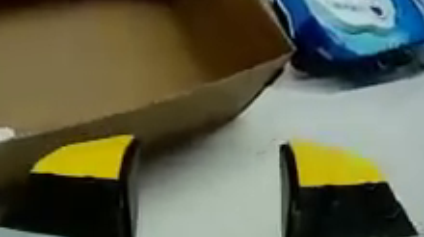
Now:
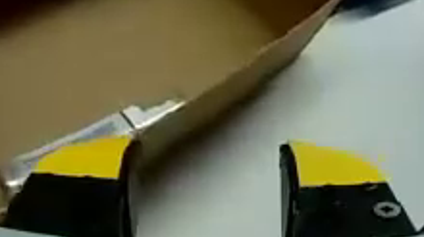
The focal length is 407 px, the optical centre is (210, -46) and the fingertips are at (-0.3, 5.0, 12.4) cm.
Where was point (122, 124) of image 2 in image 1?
out of view
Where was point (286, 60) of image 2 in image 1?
[217, 119]
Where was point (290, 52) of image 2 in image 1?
[220, 111]
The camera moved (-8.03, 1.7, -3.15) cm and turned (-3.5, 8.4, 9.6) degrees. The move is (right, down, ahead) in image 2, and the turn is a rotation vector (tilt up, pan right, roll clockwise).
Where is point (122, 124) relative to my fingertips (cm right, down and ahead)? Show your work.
Match in image 1: out of view, so can't triangulate
Estimated depth ≈ 20.8 cm
Right of the camera ≈ -4.9 cm
Down from the camera ≈ 9.4 cm
From the fingertips = (right, down, depth) - fingertips = (-4.9, 9.4, 20.8) - (-0.3, 5.0, 12.4) = (-4.6, 4.4, 8.4) cm
Is that point where the fingertips would close? no
